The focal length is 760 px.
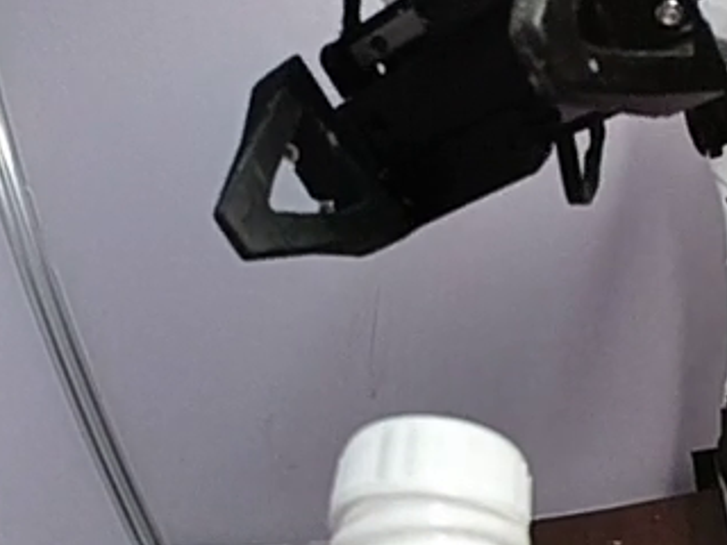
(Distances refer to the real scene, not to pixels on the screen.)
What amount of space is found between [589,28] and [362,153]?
8.7cm

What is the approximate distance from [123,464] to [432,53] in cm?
89.0

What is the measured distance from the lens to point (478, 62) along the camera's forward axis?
8.36 inches

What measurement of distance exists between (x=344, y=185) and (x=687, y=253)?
55.6cm

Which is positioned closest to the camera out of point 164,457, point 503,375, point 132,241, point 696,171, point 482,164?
point 482,164

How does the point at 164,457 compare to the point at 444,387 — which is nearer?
the point at 444,387

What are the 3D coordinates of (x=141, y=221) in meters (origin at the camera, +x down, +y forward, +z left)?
(-0.063, 0.882, 0.262)

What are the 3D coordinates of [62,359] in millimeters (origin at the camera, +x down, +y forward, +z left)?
(108, 947, 395)

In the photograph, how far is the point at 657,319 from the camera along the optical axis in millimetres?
706

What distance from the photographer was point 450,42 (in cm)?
21.1

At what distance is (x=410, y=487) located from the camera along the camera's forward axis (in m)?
0.10

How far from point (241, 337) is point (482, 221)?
0.31 m

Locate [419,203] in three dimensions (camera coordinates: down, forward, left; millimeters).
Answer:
(-21, 236, -17)

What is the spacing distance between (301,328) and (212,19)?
35.5 cm

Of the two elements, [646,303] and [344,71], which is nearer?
[344,71]

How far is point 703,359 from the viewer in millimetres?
699

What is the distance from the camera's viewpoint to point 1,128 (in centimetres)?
91.5

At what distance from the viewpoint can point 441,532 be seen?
93mm

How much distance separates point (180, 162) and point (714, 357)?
0.61 metres

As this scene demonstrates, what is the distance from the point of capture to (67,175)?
0.91 meters

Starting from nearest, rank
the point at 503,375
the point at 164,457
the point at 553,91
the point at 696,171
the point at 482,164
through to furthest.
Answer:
1. the point at 553,91
2. the point at 482,164
3. the point at 696,171
4. the point at 503,375
5. the point at 164,457

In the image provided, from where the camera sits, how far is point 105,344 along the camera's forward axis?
0.94 metres
